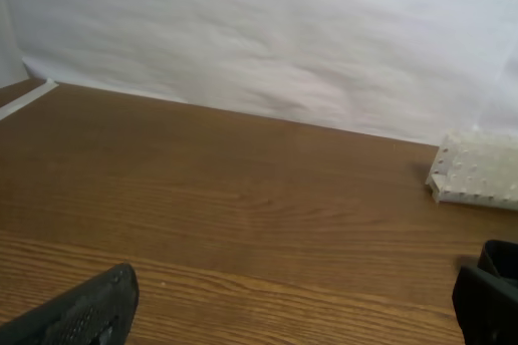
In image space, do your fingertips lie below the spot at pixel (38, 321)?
no

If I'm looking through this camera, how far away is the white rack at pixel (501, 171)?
441 mm

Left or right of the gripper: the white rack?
right

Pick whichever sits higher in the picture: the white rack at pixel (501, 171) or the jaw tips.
the white rack at pixel (501, 171)

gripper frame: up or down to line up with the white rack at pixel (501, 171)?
down

